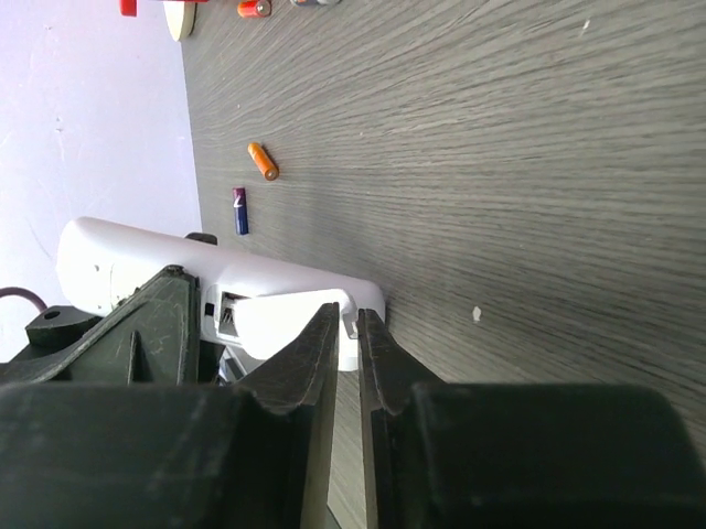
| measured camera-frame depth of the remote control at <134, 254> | 18 cm. |
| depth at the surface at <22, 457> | 3 cm. |
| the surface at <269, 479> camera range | 5 cm. |
